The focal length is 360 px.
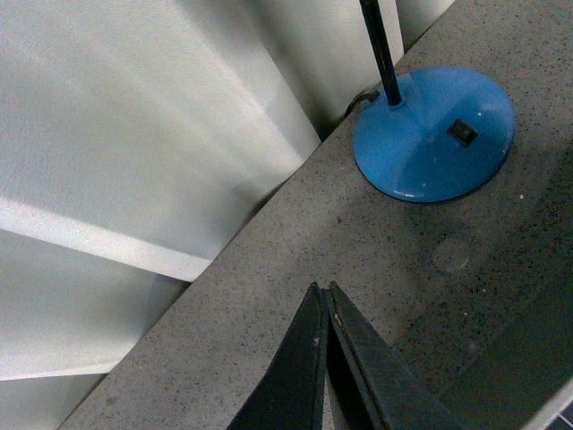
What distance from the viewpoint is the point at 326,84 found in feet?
1.209

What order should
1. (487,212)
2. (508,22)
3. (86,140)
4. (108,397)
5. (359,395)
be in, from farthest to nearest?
1. (108,397)
2. (508,22)
3. (487,212)
4. (86,140)
5. (359,395)

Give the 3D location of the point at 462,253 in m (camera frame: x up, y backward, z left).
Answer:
(-0.027, -0.294, -0.146)

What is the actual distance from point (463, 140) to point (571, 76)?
11.7 cm

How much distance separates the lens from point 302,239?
14.15 inches

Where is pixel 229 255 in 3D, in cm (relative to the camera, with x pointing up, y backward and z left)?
(-3.8, -38.8, 6.1)

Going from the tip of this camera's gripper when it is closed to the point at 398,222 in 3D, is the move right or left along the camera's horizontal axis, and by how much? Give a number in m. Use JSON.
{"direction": "right", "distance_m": 0.093}

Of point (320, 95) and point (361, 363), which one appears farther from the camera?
point (320, 95)

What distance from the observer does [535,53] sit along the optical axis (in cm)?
32.5

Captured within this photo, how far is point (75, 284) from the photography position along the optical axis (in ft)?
1.008

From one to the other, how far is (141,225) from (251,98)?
0.448 feet

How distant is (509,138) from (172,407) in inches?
15.76

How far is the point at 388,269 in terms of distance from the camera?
0.314 metres

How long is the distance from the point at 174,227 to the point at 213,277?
87 mm

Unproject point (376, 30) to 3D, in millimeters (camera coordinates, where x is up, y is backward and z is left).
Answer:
(136, -255, -65)

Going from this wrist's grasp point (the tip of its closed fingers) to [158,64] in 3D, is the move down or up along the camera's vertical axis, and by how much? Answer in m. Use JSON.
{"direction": "up", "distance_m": 0.120}

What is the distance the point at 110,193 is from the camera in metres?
0.264

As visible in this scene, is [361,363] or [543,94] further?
[543,94]

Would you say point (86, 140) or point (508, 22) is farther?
point (508, 22)

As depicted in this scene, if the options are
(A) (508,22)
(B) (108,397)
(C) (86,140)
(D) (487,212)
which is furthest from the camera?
(B) (108,397)

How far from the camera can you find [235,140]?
0.318m

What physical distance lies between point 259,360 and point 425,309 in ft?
0.514

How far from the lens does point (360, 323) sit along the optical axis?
81 mm

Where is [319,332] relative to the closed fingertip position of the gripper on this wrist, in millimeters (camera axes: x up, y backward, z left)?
(-6, 25, 3)

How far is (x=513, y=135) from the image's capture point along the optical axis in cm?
30.4

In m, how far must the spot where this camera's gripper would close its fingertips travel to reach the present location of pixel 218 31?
0.200

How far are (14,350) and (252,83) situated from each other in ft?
0.982
